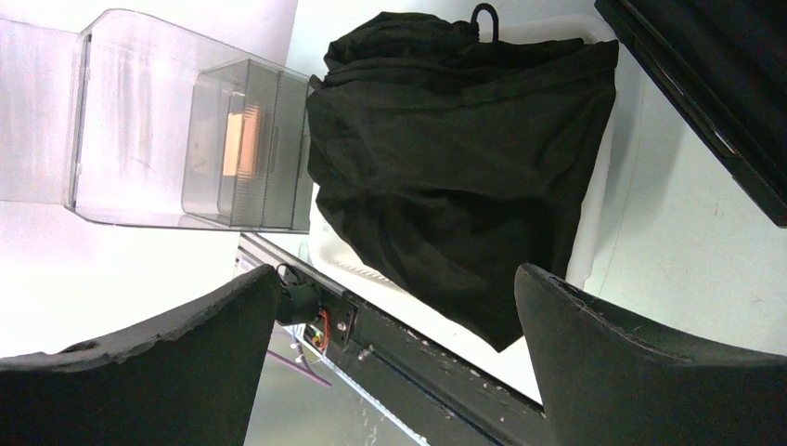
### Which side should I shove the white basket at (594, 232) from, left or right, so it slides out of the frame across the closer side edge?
left

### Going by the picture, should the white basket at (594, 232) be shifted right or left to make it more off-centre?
right

